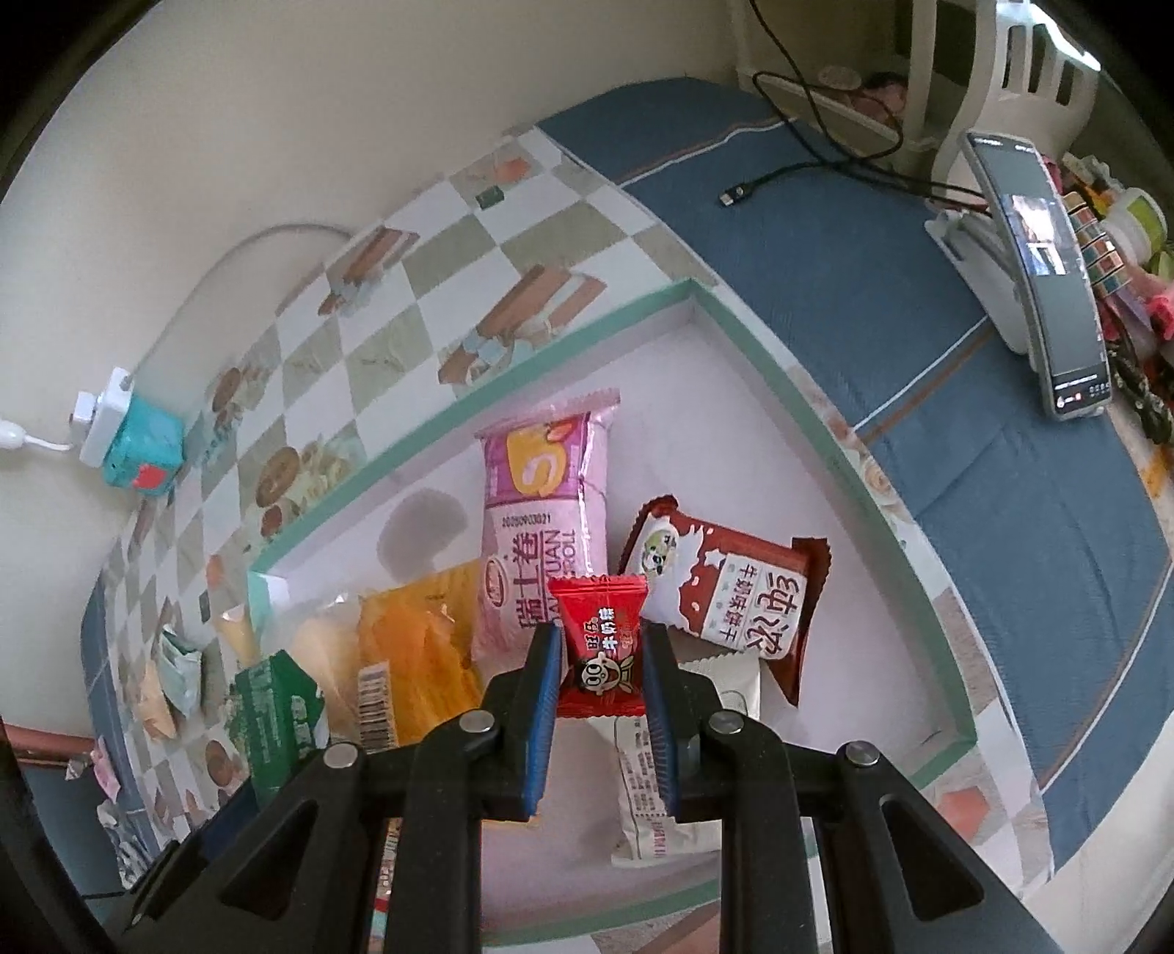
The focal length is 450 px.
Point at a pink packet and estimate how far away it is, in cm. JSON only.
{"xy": [544, 459], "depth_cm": 16.6}
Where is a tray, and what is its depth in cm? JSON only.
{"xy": [711, 425], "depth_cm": 19.2}
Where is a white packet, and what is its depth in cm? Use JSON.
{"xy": [654, 836], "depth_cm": 13.7}
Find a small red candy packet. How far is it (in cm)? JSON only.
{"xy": [596, 607], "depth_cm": 12.0}
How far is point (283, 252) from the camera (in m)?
0.290
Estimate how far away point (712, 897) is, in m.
0.120
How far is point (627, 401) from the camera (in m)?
0.204
